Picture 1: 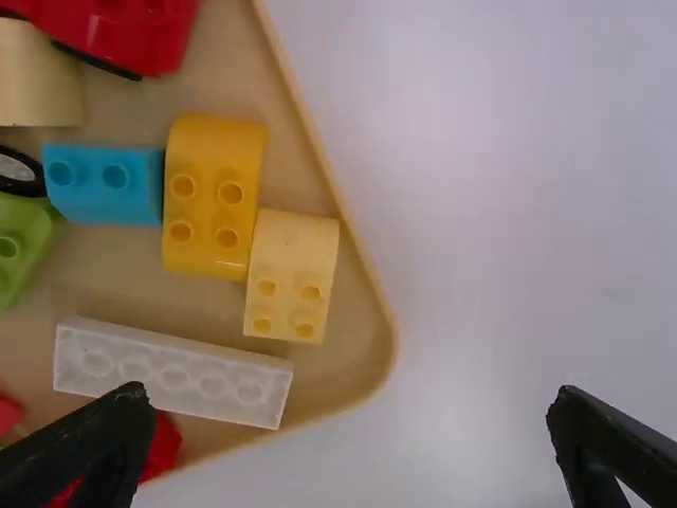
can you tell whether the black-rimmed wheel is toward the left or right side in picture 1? left
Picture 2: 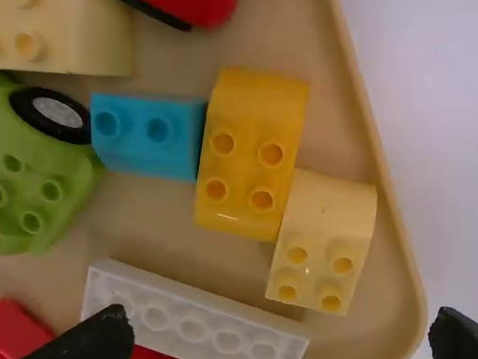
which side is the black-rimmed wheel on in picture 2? left
